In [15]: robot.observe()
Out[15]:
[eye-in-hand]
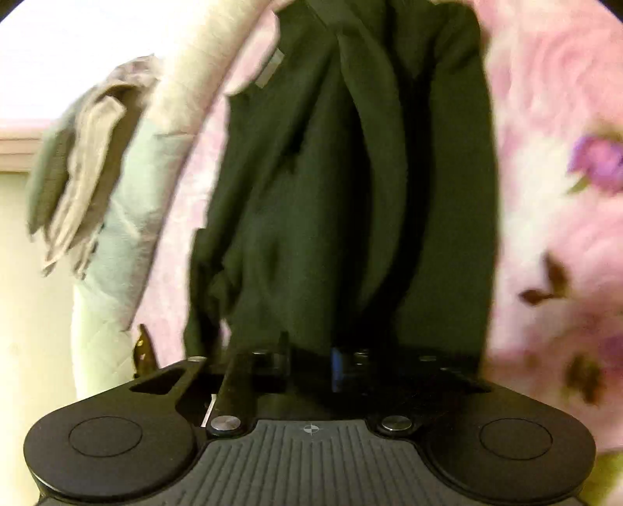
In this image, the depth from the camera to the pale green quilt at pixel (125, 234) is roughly 0.568 meters.
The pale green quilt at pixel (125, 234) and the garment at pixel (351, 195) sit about 0.616 meters from each other.
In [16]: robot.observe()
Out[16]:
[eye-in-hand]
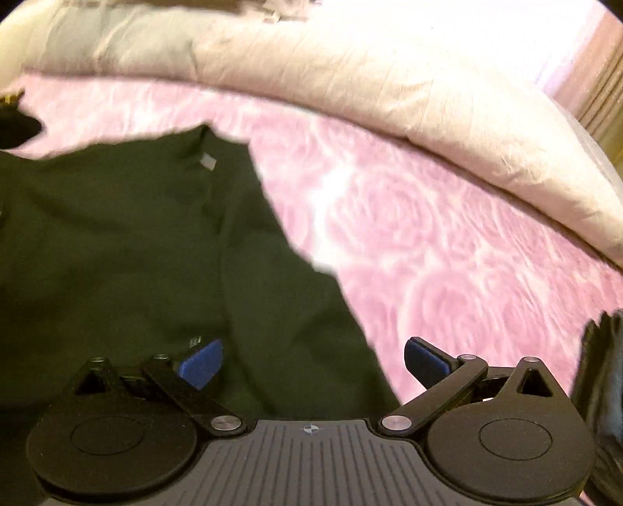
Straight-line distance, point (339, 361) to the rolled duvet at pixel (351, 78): 0.376 meters.
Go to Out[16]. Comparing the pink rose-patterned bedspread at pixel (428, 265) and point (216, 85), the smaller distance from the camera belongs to the pink rose-patterned bedspread at pixel (428, 265).
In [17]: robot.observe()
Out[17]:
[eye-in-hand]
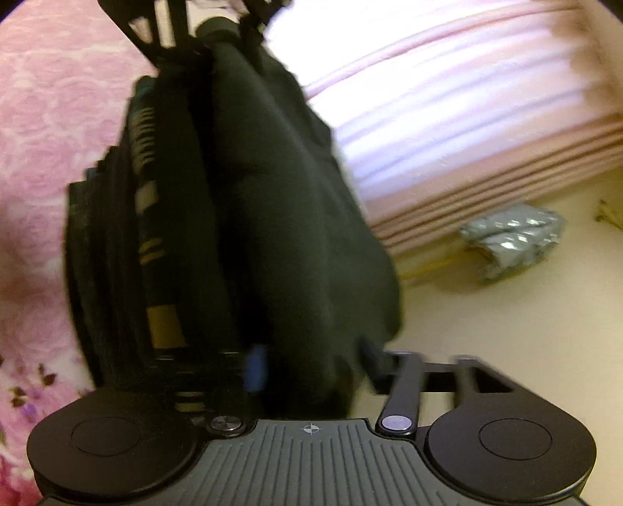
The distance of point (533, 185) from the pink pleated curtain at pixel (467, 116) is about 0.713 meters.
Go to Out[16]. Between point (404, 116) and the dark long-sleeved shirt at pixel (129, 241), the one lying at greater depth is point (404, 116).
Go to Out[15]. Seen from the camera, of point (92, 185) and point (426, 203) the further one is point (92, 185).
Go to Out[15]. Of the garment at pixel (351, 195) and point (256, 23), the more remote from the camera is point (256, 23).
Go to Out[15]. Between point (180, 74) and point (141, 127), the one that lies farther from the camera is point (141, 127).
